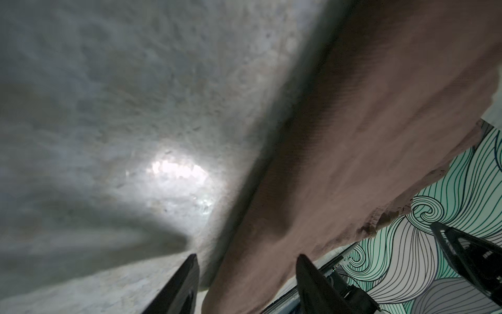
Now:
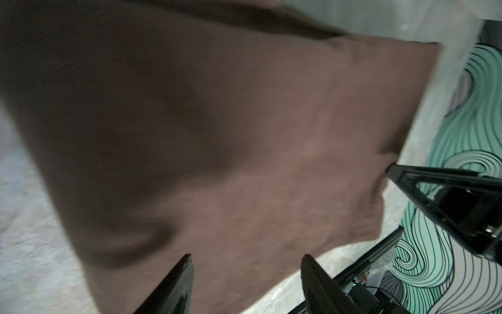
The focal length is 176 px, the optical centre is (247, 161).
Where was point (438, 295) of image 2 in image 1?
[370, 287]
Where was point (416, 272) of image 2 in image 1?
[361, 269]
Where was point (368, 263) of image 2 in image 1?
[342, 257]
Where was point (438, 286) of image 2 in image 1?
[372, 281]
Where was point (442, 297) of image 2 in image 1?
[373, 288]
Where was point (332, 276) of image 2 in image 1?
[326, 262]
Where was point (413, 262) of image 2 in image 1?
[361, 262]
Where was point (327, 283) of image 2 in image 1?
on the gripper
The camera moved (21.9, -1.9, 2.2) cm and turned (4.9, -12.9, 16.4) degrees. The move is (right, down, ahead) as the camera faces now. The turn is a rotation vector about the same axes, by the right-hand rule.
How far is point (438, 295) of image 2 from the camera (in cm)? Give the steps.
Match in image 1: (370, 287)
Lens distortion: small, but non-square pixels can throw off triangulation
Depth by eye ≈ 54.8 cm
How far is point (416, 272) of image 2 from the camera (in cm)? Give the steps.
Match in image 1: (361, 269)
Lens distortion: small, but non-square pixels can throw off triangulation
Depth by eye ≈ 58.8 cm
